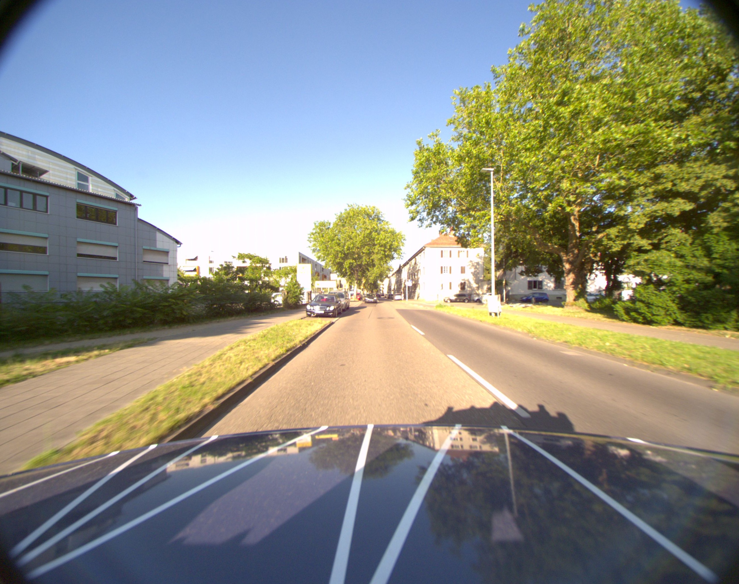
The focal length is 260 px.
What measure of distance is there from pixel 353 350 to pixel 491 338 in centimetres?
519

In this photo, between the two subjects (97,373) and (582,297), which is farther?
(582,297)

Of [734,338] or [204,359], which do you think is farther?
[734,338]

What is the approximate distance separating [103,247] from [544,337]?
35237 mm

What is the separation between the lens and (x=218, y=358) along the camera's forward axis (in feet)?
19.8

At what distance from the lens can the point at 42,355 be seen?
6.70 meters

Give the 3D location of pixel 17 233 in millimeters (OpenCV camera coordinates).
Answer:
(-27104, -4676, 19903)

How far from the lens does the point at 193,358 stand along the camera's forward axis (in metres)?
6.27

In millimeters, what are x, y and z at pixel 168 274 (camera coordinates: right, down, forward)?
(-22661, -2240, 29018)

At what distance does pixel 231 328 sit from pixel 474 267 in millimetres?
43200

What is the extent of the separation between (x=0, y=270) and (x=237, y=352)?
27.2 meters

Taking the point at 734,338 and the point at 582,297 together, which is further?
the point at 582,297

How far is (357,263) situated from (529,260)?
2563 cm

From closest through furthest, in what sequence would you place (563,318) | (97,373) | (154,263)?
(97,373), (563,318), (154,263)

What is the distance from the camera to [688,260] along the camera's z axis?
1045 cm

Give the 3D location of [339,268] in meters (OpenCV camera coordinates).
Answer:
(-5.44, -4.55, 45.19)

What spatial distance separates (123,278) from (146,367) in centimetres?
2827

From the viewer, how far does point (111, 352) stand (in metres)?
6.51

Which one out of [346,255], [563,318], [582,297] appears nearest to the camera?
[563,318]

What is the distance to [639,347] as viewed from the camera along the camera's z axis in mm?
7031

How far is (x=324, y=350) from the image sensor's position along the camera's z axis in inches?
295

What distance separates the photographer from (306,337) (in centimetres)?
893

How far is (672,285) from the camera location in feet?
33.5
